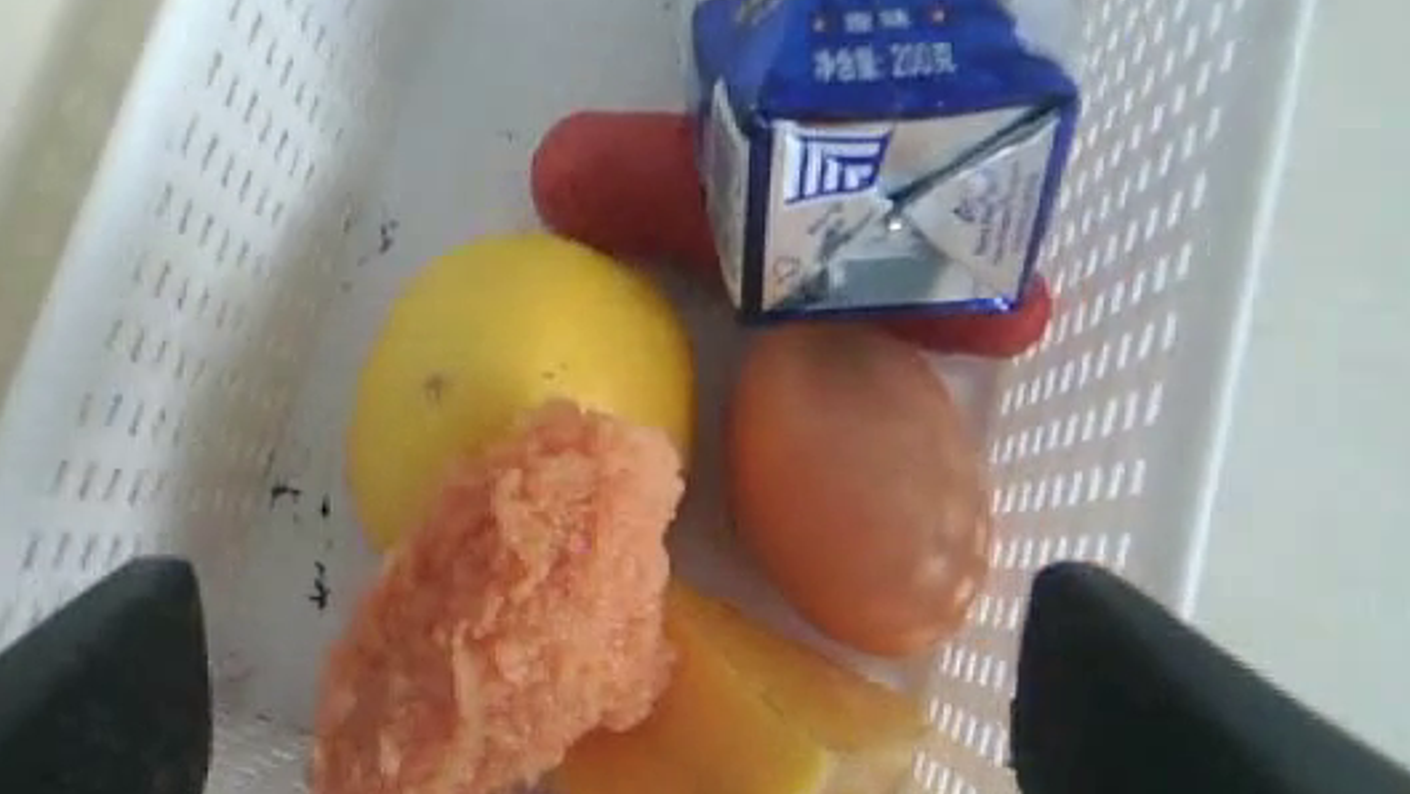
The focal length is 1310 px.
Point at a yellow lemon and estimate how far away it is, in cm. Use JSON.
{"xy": [515, 321], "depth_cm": 19.8}
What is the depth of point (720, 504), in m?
0.235
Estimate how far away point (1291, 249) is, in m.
0.254
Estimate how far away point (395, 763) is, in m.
0.180
